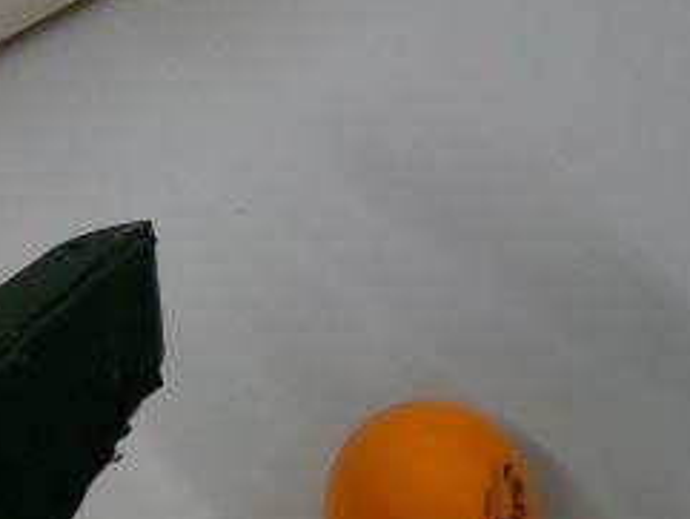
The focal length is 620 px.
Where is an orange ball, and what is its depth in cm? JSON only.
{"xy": [428, 474], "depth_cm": 10.9}
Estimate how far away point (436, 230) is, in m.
0.181
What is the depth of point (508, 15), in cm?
23.7
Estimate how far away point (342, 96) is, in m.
0.217
